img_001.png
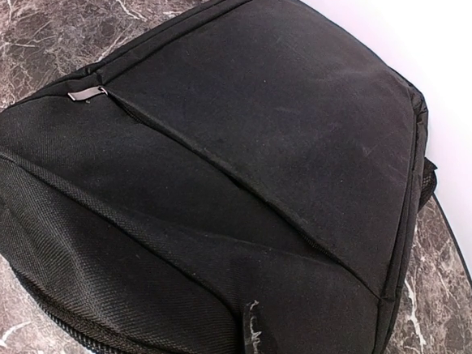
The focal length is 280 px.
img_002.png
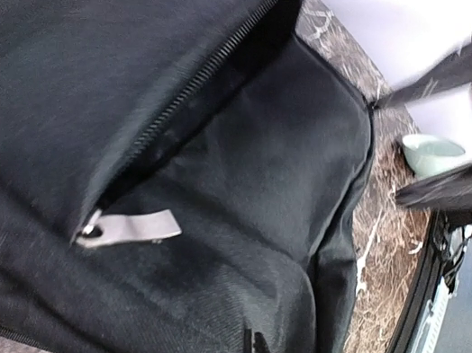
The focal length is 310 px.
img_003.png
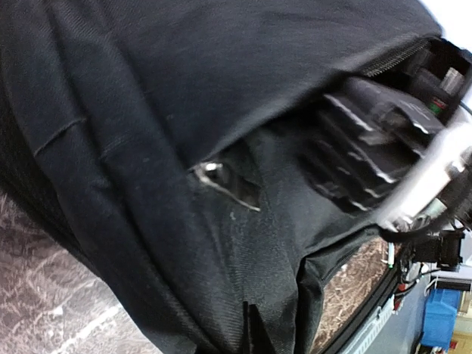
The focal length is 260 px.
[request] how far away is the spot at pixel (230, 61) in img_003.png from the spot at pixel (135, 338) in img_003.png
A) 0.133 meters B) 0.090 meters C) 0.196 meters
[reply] C
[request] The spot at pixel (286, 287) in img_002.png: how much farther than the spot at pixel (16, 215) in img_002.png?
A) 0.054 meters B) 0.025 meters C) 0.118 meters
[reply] A
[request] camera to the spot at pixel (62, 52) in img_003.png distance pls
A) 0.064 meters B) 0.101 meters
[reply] B
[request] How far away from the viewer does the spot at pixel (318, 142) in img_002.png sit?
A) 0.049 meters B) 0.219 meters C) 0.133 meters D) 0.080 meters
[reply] B
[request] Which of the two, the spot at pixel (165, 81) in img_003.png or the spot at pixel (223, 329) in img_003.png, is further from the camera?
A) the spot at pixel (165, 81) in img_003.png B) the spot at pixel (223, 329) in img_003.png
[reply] A
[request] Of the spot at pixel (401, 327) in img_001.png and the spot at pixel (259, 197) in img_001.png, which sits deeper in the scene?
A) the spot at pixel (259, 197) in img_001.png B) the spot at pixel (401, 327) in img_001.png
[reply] B
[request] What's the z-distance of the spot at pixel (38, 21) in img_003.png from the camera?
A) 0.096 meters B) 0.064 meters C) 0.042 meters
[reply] A
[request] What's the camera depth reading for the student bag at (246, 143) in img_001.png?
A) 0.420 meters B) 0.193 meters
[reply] B
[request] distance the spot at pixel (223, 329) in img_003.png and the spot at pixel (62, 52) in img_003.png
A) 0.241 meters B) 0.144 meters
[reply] B
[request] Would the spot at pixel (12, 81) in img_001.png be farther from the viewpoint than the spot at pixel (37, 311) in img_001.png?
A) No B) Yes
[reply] B
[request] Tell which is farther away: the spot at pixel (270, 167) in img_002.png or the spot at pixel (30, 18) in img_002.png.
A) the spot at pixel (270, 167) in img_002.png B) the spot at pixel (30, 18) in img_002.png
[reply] A
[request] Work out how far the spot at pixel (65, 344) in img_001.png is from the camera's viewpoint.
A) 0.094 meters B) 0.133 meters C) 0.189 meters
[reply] C
